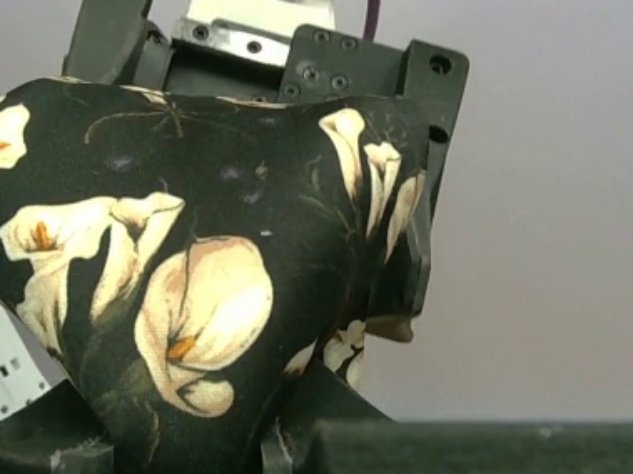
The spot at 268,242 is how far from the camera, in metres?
0.084 m
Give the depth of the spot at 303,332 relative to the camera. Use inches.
3.2 in
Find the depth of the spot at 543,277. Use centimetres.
71.4 cm
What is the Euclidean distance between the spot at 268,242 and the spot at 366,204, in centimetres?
2.0 cm
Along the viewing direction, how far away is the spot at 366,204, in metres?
0.098 m
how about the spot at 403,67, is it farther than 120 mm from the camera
yes
